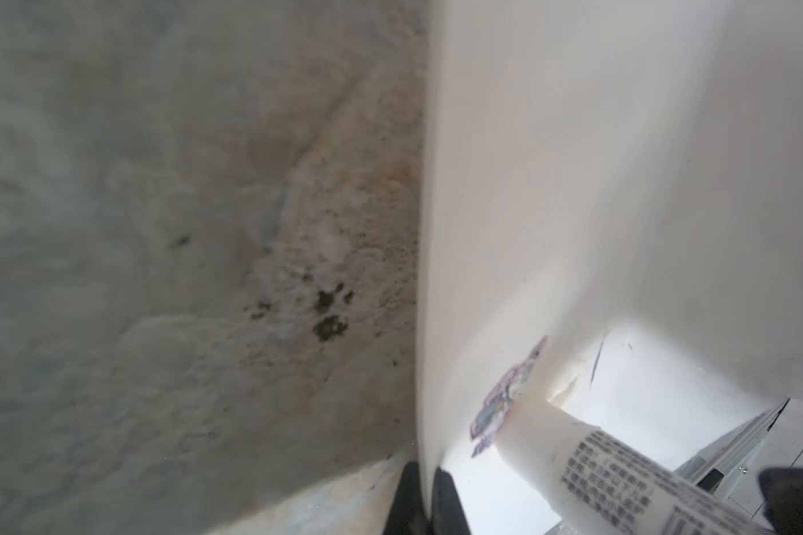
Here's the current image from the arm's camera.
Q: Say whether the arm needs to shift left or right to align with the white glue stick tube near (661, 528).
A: right
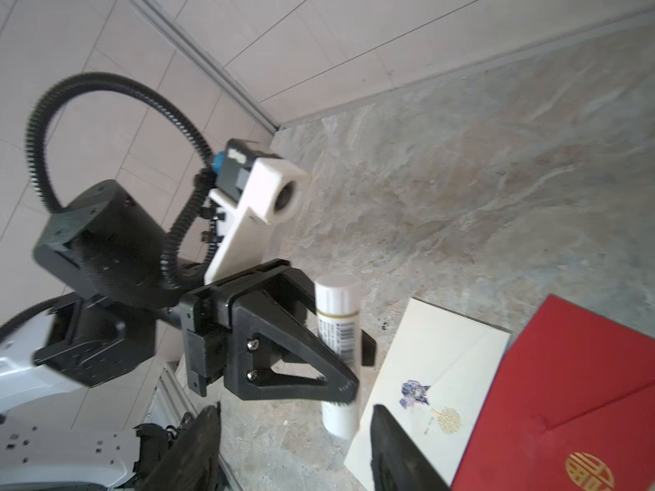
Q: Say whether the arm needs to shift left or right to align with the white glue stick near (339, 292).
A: right
